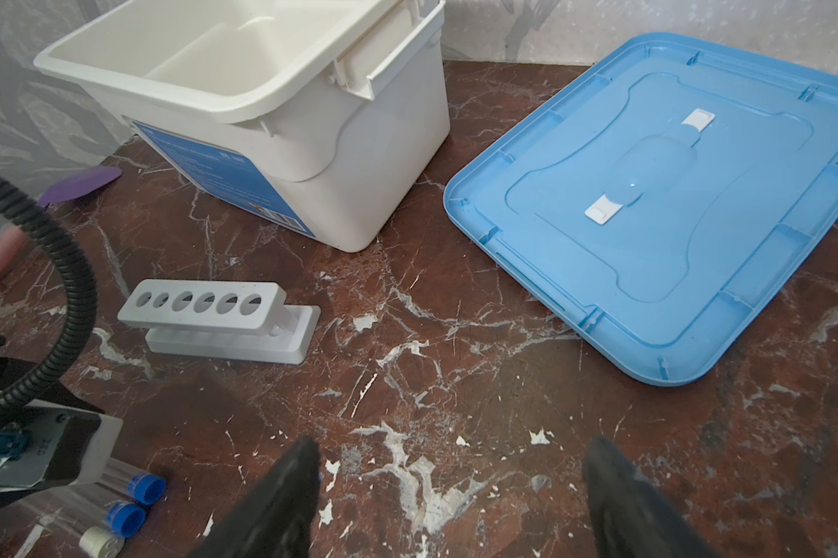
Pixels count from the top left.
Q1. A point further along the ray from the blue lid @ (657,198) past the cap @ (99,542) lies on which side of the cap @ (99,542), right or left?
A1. Left.

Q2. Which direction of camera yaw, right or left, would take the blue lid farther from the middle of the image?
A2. Left.

